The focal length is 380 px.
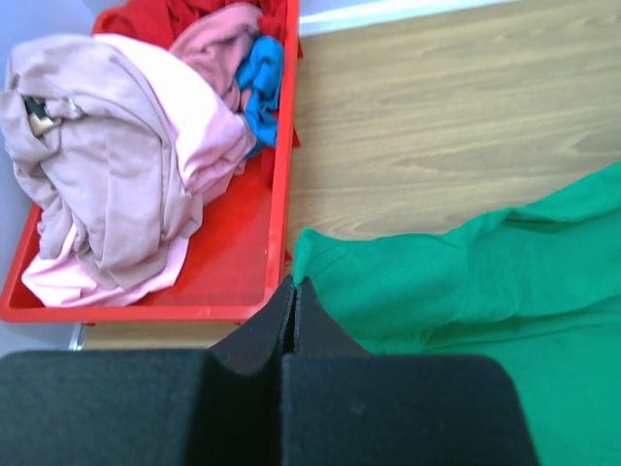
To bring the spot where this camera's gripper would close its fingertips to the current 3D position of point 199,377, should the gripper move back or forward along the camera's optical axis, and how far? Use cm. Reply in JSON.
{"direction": "back", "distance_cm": 11.3}

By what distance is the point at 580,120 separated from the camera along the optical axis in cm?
40.9

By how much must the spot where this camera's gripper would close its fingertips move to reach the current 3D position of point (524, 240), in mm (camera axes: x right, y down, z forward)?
(188, -16, 174)

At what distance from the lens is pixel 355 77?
49.4cm

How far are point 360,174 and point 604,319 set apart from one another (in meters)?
0.27

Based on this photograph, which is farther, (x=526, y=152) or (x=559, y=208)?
(x=526, y=152)

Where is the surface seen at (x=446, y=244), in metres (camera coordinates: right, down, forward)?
(0.112, 0.005, 0.318)

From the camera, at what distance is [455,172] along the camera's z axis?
16.33 inches

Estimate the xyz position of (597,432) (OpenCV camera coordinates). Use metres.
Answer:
(0.224, 0.153, 0.296)

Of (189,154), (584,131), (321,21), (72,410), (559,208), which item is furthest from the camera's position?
(321,21)

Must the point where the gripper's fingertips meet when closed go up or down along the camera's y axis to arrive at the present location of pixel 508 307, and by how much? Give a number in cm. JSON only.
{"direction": "down", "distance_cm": 3.7}

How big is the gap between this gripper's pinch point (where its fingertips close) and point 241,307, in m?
0.18

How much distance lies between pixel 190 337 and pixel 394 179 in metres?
0.28

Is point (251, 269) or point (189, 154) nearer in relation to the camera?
point (189, 154)

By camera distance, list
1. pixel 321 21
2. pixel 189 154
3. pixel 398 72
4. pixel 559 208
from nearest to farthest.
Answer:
pixel 559 208 → pixel 189 154 → pixel 398 72 → pixel 321 21

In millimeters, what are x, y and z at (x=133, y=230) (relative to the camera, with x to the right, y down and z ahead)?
(-178, -7, 374)

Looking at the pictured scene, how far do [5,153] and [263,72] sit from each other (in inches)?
11.43

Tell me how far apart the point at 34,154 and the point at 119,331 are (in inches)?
7.94

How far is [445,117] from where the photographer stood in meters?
0.44

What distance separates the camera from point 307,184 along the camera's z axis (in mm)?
446

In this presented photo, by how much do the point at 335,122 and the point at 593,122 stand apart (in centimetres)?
28.3

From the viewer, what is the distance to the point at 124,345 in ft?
1.37

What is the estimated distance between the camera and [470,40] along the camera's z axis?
0.48 metres

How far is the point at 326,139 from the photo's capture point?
0.47 meters

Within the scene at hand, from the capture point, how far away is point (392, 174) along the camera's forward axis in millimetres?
430

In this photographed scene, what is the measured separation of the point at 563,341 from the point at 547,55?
33.8 cm

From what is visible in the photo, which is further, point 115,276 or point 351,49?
point 351,49
